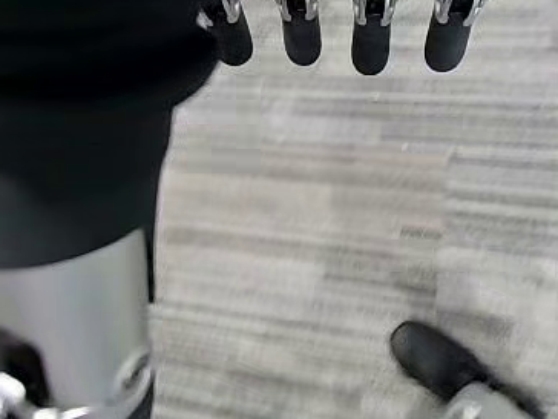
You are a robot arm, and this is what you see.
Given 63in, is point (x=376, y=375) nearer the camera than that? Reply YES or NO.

YES

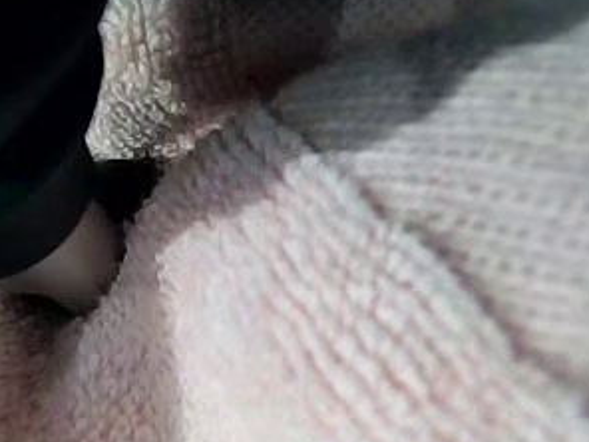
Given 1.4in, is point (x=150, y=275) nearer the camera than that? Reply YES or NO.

NO

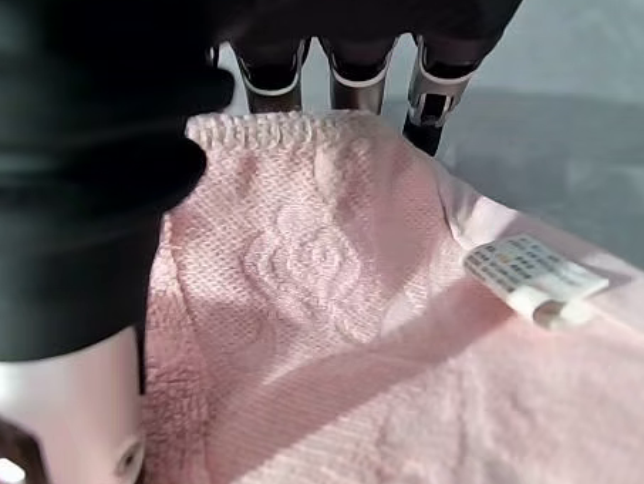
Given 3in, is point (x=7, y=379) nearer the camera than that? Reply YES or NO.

YES

